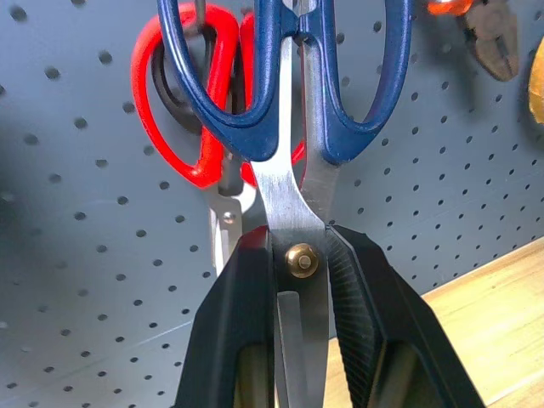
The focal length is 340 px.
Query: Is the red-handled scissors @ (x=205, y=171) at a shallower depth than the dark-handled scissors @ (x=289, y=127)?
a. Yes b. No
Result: b
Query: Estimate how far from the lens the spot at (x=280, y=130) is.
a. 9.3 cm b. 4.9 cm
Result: a
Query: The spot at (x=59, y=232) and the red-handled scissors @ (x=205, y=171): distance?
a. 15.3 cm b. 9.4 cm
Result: b
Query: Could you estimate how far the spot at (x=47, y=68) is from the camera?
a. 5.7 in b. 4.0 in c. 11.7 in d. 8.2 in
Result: a
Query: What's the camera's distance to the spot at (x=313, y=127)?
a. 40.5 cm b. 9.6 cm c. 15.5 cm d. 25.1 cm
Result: b
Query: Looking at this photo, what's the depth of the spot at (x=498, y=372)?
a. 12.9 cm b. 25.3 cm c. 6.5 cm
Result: b
